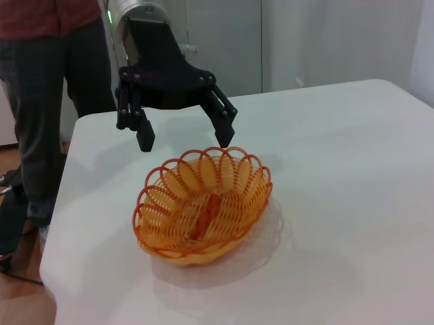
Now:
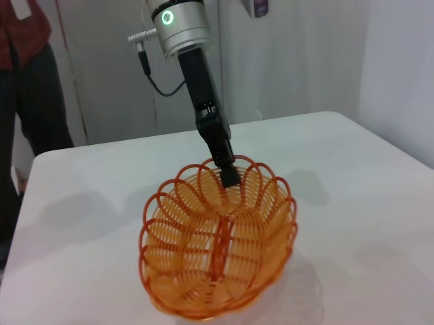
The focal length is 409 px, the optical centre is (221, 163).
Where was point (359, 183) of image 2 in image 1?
[409, 156]
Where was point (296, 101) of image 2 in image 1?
[341, 68]
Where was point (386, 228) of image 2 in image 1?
out of view
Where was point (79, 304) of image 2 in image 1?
[119, 265]
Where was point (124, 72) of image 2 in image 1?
hidden
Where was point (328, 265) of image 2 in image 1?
[373, 240]
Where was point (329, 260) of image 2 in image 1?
[374, 235]
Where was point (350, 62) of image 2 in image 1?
[404, 26]
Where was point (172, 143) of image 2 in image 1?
hidden
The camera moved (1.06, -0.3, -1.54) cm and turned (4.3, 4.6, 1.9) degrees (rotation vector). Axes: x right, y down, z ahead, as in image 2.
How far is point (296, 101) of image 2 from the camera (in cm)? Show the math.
In image 1: (341, 68)
Lens distortion: small
With the camera's turn undone = (341, 68) rotated by (-4.3, -4.6, -1.9) degrees = (302, 98)
Parallax in x = 302 - 296 = 6 px, too small to triangulate
Depth by eye: about 112.9 cm
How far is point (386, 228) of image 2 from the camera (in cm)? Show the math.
In image 1: out of view, so can't triangulate
Depth by eye: about 52.5 cm
